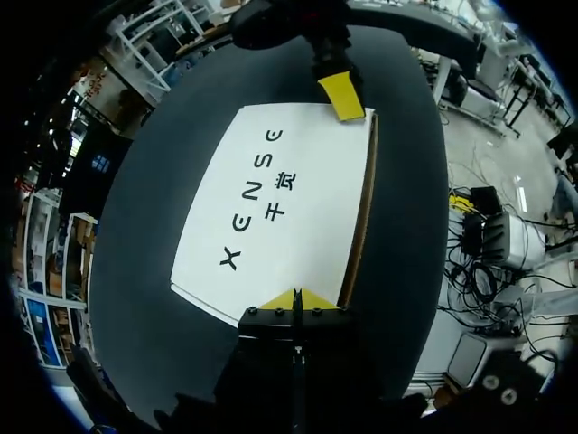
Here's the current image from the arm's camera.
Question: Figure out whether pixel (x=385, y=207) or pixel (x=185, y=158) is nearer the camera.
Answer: pixel (x=385, y=207)

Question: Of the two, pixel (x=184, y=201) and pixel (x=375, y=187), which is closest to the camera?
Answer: pixel (x=375, y=187)

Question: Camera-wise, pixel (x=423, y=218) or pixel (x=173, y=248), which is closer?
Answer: pixel (x=423, y=218)

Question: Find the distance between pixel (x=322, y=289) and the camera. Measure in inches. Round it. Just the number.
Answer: 5

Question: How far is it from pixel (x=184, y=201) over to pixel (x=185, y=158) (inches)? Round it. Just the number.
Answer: 3

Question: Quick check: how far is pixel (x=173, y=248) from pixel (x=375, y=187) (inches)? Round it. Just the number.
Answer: 9

